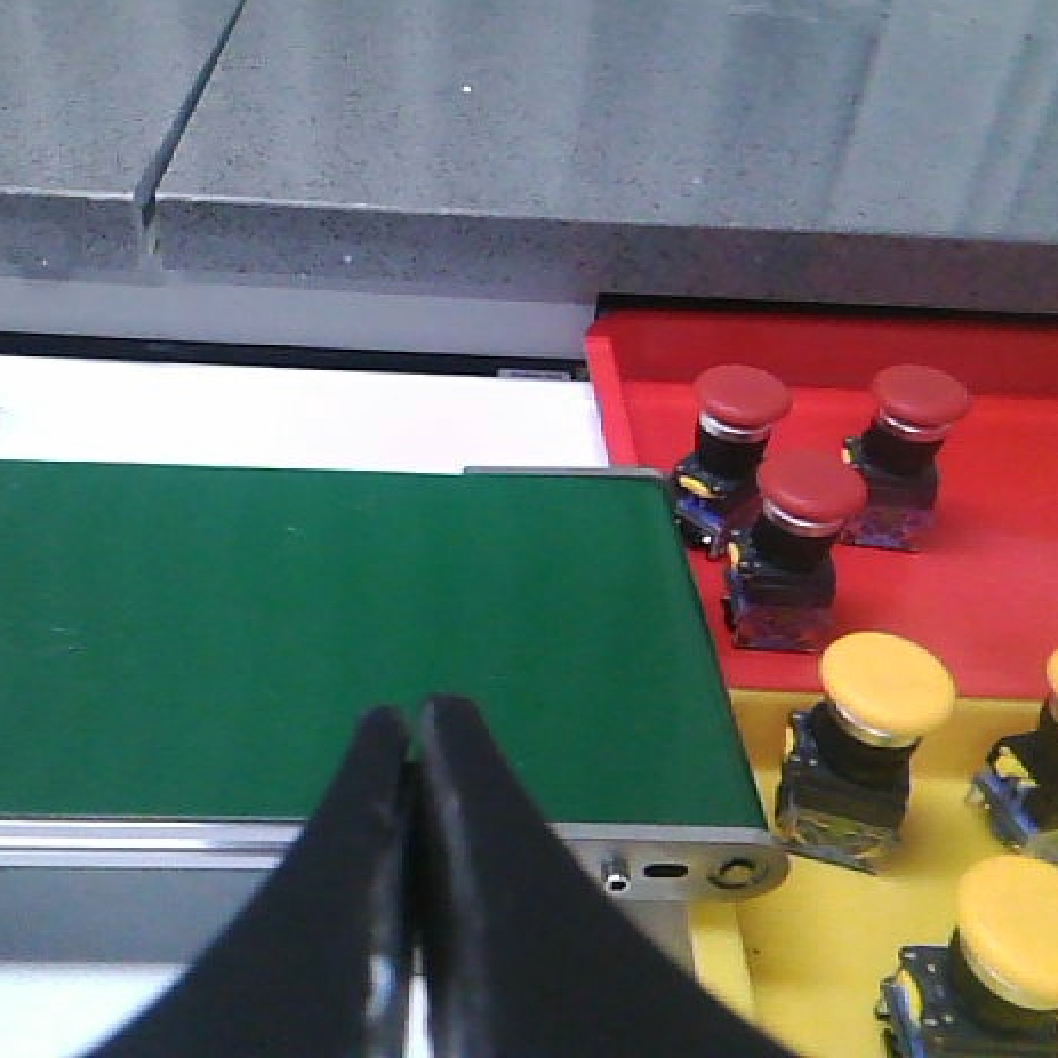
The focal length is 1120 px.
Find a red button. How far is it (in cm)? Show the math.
Position in the image: (743, 396)
Endpoints: (698, 396), (789, 396)
Size in the image = 789 - 698 = 91 px
True size ~ 3.6 cm
Depth = focal length * true size / size in the image = 1120 * 3.6 / 91 = 44.3 cm
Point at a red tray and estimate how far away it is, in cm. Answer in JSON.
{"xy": [1034, 565], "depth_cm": 48.6}
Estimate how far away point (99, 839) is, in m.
0.297
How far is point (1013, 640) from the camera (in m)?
0.451
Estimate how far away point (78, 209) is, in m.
0.526
